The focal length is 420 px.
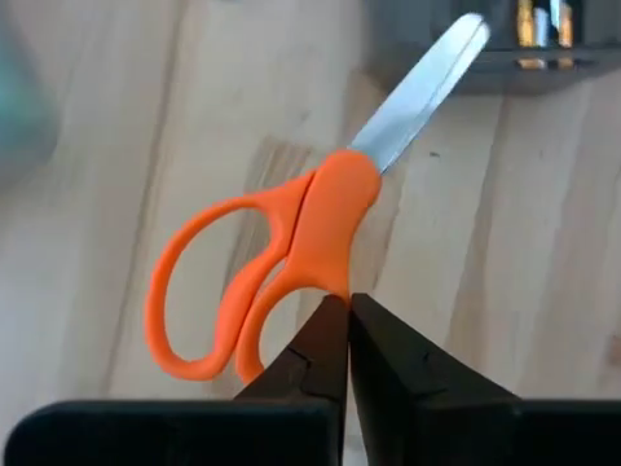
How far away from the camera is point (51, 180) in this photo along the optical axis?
0.789ft

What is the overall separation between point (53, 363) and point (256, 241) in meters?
0.14

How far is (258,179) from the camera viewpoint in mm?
238

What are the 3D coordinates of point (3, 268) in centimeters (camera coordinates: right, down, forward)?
(-18.1, 2.1, 24.3)

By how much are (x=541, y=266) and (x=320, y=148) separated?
14.1cm

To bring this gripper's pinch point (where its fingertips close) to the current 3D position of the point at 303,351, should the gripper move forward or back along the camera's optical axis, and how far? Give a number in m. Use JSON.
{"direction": "back", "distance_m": 0.037}

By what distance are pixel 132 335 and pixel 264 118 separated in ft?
0.48

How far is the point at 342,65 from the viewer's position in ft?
0.77

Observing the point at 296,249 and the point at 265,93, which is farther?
the point at 265,93

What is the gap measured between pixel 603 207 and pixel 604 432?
0.24m

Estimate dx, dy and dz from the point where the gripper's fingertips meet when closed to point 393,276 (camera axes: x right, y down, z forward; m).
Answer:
(0.038, 0.004, 0.129)

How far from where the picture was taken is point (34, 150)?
0.788ft

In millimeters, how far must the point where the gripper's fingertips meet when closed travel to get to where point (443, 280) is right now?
144

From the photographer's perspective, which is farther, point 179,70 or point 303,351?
point 179,70

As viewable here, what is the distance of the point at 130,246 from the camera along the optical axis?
241mm

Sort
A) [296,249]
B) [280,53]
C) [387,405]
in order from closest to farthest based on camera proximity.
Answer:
[387,405] < [296,249] < [280,53]

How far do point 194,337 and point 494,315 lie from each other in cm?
17.2

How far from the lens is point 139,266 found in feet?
0.79

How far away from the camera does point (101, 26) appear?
0.779 ft

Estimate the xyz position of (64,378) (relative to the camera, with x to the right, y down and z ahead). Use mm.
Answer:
(-145, 86, 244)

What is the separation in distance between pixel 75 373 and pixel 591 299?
11.84 inches

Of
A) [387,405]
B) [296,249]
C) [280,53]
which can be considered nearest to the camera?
[387,405]

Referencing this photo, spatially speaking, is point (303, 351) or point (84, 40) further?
point (84, 40)

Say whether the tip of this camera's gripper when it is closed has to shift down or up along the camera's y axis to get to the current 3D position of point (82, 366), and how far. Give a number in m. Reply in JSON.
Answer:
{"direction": "down", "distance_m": 0.059}

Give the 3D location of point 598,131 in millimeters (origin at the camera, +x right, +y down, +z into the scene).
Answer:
(160, -56, 232)

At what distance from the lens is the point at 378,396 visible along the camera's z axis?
75mm

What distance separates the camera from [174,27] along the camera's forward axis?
23.6cm
